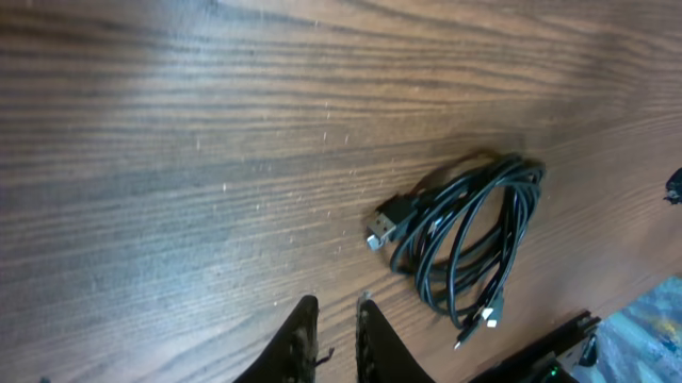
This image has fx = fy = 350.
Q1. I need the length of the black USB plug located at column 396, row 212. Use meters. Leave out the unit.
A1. 0.039

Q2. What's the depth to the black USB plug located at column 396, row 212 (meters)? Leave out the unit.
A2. 0.205

